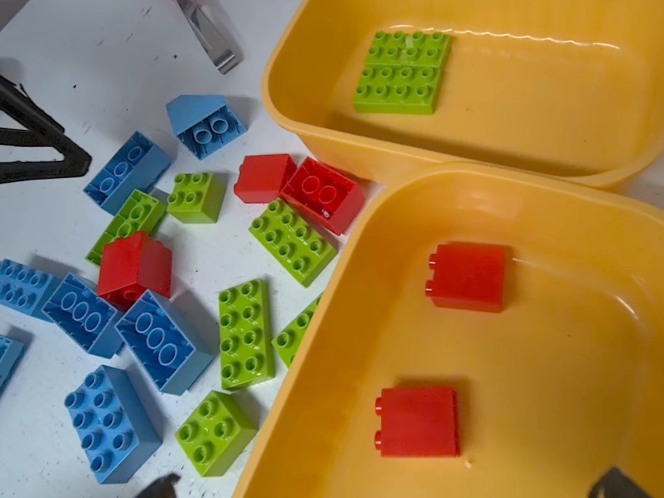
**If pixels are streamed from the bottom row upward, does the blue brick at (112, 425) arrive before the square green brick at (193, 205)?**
yes

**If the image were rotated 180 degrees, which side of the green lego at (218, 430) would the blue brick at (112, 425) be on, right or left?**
right

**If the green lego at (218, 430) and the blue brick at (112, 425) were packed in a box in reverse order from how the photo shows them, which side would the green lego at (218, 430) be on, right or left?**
left

